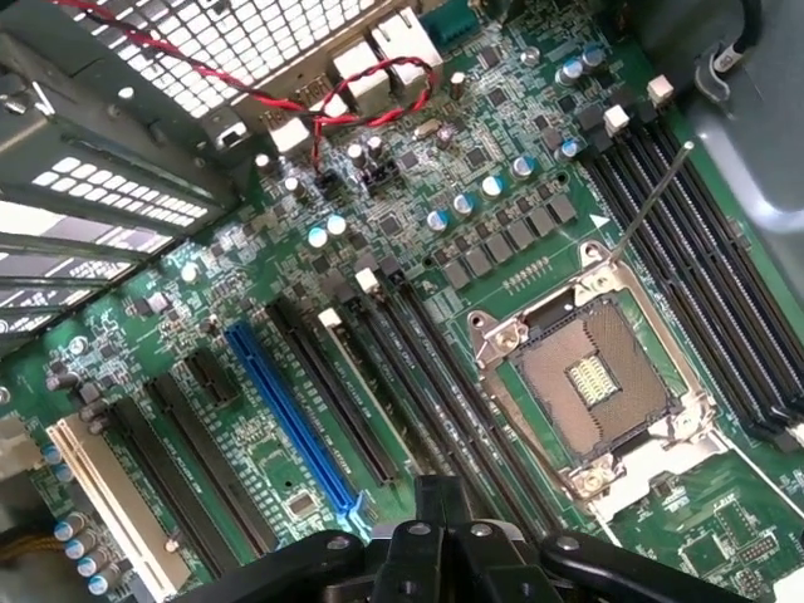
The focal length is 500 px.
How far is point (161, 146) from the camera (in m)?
0.16
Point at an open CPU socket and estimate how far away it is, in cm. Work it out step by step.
Location: (592, 376)
Opposite edges: (543, 299), (652, 479)
Apparent size = √((652 − 543)² + (479 − 299)²) = 210 px
True size ≈ 8.6 cm
Distance = focal length × true size ÷ apparent size = 500 × 8.6 ÷ 210 = 20.5 cm
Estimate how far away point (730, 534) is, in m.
0.21
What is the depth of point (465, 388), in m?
0.21
